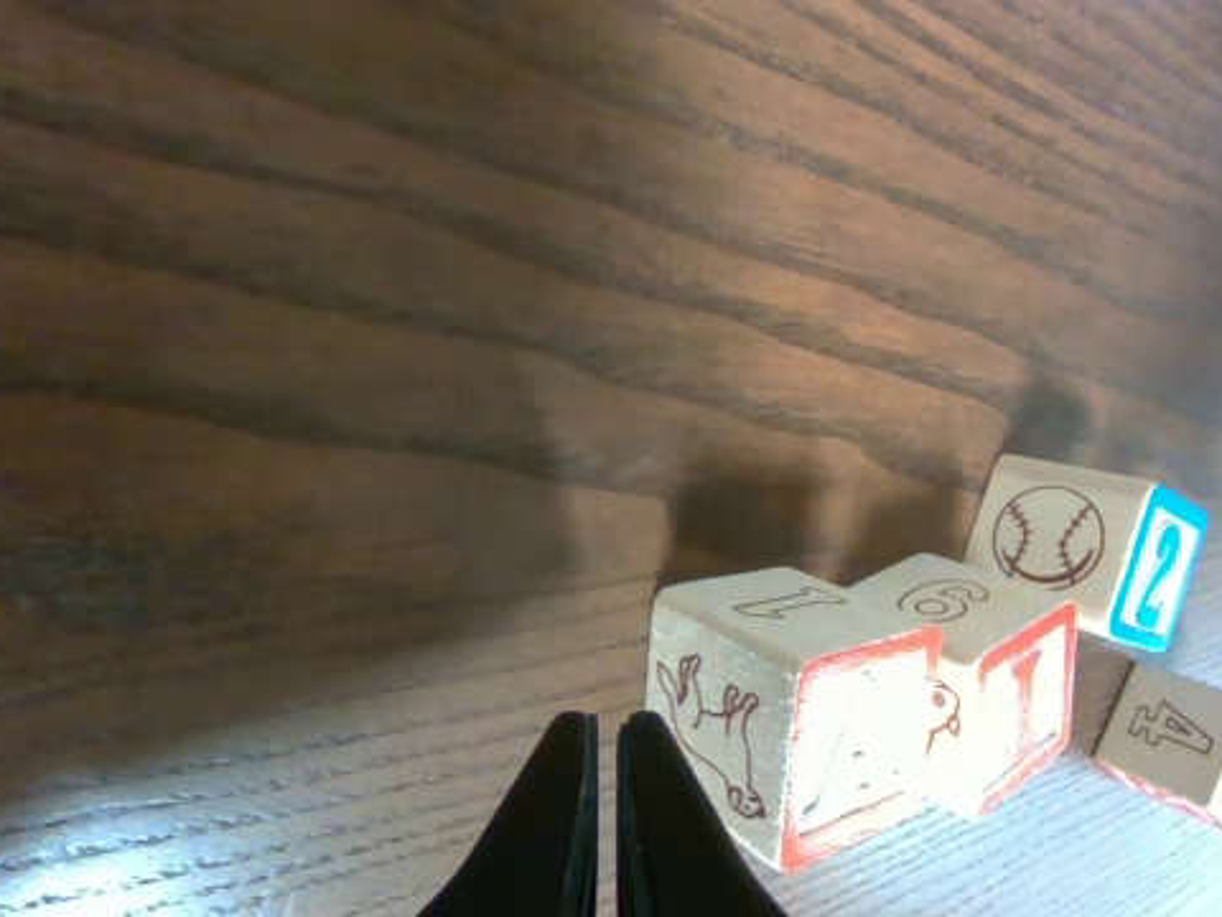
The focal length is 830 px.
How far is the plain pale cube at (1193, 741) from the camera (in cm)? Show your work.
Physical size ≈ 3.3 cm
Endpoints: (1166, 804), (1218, 687)
Apparent size = √((1218 − 1166)² + (804 − 687)²) = 128 px
Depth = focal length × physical size ÷ apparent size = 830 × 3.3 ÷ 128 = 21.4 cm
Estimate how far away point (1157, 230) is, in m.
0.19
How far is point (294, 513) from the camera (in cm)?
9.3
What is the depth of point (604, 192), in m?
0.11
